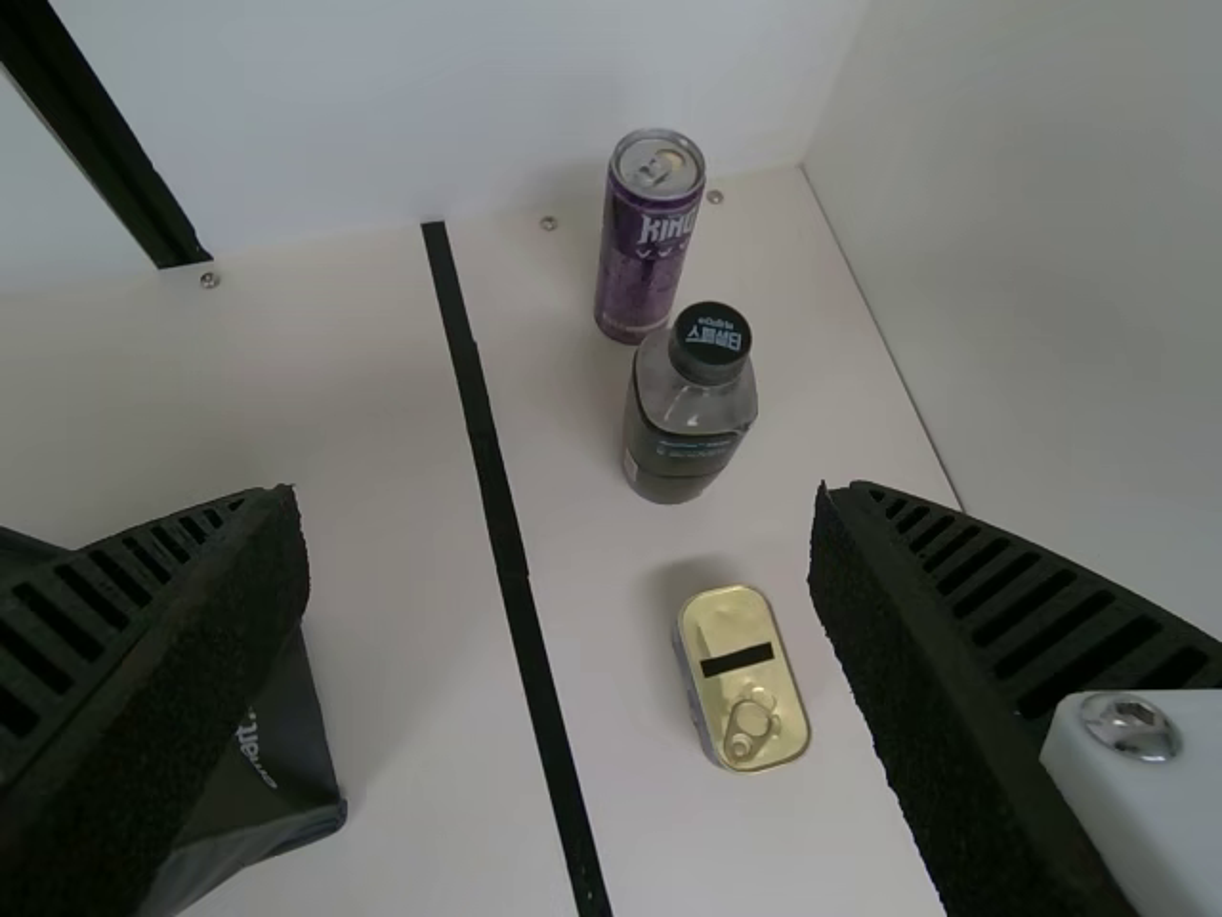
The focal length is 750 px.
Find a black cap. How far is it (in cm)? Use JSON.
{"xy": [711, 335], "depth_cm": 36.7}
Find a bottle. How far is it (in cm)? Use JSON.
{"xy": [690, 411], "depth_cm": 39.1}
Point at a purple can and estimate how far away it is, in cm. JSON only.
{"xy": [655, 172], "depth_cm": 42.4}
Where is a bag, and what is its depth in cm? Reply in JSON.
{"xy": [291, 772], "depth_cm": 37.7}
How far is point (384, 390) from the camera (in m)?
0.525
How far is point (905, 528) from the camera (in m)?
0.101
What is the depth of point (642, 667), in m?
0.462
